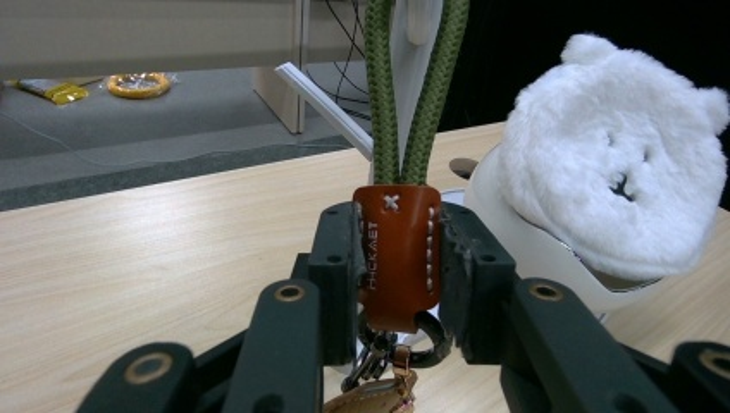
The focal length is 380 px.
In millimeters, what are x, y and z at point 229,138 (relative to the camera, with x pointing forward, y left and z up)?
(1680, 610, 307)

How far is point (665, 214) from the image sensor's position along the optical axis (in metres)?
0.219

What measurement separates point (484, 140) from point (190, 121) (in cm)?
161.6

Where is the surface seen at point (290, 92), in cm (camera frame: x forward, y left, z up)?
(170.2, 34.2, 52.3)

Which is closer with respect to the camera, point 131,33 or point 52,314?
point 52,314

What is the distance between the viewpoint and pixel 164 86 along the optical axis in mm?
1940

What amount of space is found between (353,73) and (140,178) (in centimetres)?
127.2

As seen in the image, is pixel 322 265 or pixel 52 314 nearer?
pixel 322 265

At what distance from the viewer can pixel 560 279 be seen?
214 mm

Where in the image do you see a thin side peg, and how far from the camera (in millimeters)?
(322,98), 152 millimeters

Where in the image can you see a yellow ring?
(136, 83)

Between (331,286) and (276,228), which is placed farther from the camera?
(276,228)

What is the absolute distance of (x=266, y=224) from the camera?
1.031 feet

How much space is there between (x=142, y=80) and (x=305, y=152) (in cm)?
103.6

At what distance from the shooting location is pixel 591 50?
20.8 centimetres

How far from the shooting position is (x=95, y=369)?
20.5 cm

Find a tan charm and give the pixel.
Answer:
(379,391)

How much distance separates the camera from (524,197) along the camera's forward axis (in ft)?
0.675

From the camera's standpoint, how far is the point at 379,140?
0.087 meters

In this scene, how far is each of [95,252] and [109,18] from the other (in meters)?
1.216
